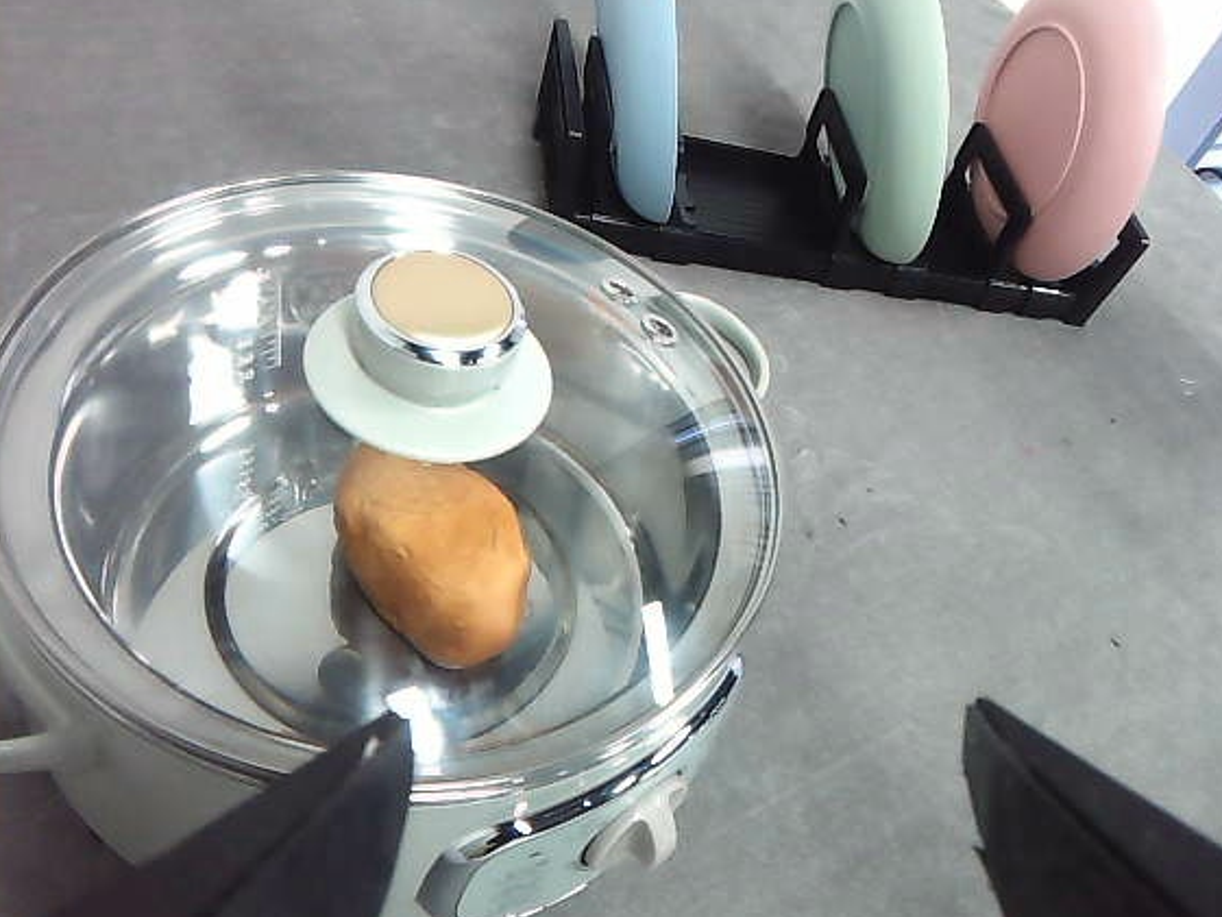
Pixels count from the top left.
Width-wise, the lid knob located at (425, 364) comes in at 0.060 m.
The scene depth at the lid knob located at (425, 364) is 0.267 m.
Of the potato and the pink dish, the one with the larger depth is the pink dish.
As far as I can tell, the black rack located at (754, 210) is 0.693 m from the camera.
The potato located at (436, 549) and the lid knob located at (425, 364) sit about 0.090 m from each other.
